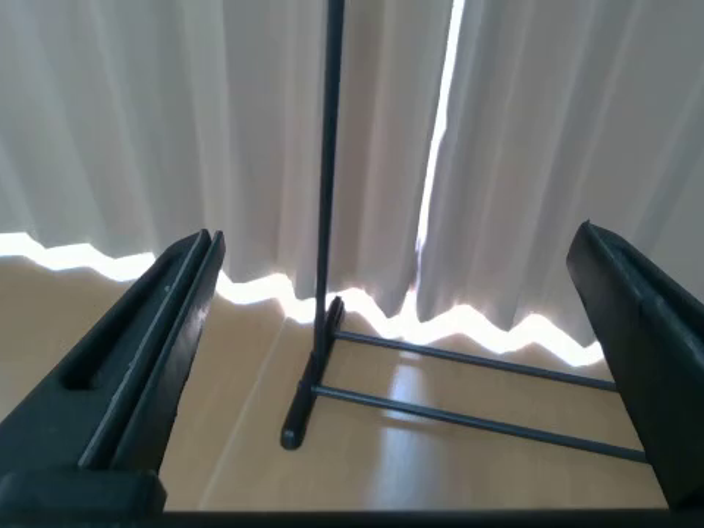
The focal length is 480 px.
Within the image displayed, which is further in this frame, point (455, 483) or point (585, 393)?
point (585, 393)

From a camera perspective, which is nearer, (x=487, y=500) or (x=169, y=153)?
(x=487, y=500)

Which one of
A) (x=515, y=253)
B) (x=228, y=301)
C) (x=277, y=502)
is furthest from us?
(x=228, y=301)

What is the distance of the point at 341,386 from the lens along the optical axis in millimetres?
1003

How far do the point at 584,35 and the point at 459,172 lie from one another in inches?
11.84

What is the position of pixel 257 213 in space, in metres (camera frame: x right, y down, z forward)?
(-0.215, -0.115, 1.095)

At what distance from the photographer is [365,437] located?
90.9 centimetres

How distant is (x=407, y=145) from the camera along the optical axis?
3.089 ft

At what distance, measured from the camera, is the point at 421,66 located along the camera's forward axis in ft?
2.776

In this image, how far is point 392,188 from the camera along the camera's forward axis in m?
0.998

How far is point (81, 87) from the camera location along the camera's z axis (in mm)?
1041

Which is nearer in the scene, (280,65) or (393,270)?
(280,65)

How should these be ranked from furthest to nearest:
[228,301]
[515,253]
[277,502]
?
[228,301] → [515,253] → [277,502]

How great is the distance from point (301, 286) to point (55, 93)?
0.692m

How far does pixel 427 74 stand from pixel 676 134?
0.430 meters

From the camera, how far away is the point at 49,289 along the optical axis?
122.5cm

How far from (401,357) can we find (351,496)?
0.345 metres

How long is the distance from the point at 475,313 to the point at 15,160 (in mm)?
1164

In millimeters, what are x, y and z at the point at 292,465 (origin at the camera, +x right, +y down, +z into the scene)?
(-107, 364, 859)

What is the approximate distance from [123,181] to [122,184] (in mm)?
12

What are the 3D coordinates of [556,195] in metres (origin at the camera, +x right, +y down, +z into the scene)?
(0.391, -0.130, 0.902)

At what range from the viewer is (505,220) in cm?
95.8

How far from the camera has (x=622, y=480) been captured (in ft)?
2.805
